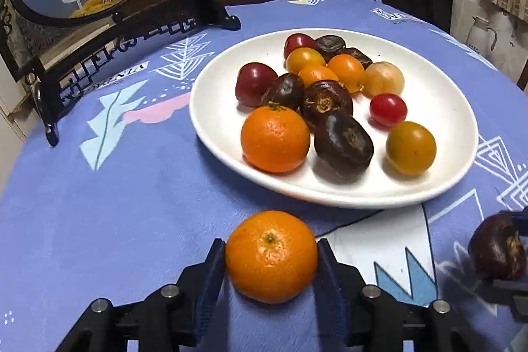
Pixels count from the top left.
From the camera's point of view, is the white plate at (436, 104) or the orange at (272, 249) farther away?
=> It would be the white plate.
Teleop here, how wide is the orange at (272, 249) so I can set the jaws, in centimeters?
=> That'd be about 4.3 cm.
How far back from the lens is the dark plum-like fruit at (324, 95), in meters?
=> The dark plum-like fruit at (324, 95) sits about 0.167 m away.
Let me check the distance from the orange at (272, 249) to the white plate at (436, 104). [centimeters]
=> The distance is about 21.7 cm.
